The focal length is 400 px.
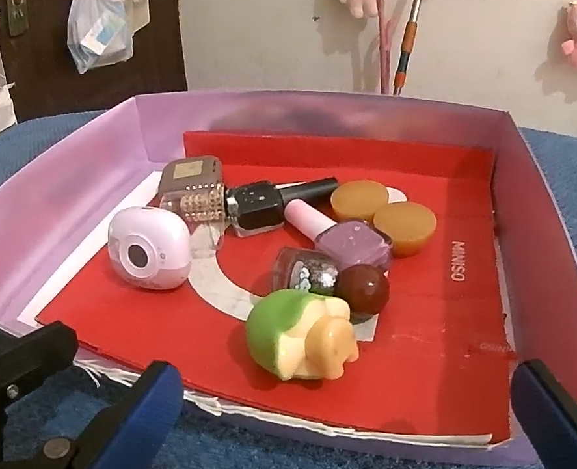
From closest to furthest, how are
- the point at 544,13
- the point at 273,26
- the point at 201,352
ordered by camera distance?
1. the point at 201,352
2. the point at 544,13
3. the point at 273,26

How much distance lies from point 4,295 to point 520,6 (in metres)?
1.408

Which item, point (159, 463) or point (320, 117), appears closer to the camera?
point (159, 463)

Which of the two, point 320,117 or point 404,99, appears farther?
point 320,117

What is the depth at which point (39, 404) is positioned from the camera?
164 mm

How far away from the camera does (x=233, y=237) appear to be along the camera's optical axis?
262 millimetres

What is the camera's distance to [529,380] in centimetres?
8.5

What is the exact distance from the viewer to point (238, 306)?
21.0 centimetres

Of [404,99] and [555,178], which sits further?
[555,178]

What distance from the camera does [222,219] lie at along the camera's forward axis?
0.265m

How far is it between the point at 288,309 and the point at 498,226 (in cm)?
16.2

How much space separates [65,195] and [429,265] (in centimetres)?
26.5

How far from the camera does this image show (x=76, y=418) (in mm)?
159

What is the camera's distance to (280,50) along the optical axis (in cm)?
133.7

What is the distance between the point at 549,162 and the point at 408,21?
92.4cm

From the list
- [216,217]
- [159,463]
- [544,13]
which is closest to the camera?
[159,463]

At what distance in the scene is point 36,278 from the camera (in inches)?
9.57

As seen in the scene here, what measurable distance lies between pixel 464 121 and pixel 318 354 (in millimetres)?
203

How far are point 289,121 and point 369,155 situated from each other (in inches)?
2.67

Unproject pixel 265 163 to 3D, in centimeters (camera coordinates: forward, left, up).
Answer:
(32.5, 1.9, 5.8)

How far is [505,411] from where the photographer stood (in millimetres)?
136

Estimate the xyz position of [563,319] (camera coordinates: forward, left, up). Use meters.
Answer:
(0.116, -0.098, -0.031)

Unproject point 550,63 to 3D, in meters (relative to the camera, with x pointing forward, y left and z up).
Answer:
(1.030, -0.846, 0.590)
